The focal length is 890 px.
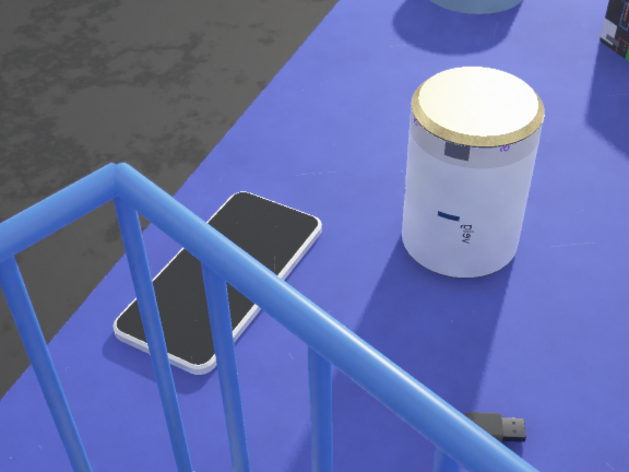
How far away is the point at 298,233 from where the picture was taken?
56.8 centimetres

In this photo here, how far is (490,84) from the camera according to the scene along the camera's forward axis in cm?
50.7

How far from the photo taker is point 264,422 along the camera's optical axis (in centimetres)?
47.4

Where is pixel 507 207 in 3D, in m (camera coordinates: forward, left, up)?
(0.508, -0.111, 0.017)

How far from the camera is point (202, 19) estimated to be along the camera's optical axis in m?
2.023

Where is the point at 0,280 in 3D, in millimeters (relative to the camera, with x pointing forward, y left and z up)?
(290, 102, -14)

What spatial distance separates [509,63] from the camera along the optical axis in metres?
0.720

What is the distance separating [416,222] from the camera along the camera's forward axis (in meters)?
0.534

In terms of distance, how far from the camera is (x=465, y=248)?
0.525 meters

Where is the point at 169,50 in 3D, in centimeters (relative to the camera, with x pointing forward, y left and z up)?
(192.9, 31.3, 40.0)

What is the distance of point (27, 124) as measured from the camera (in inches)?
68.76

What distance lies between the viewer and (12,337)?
1.353 metres
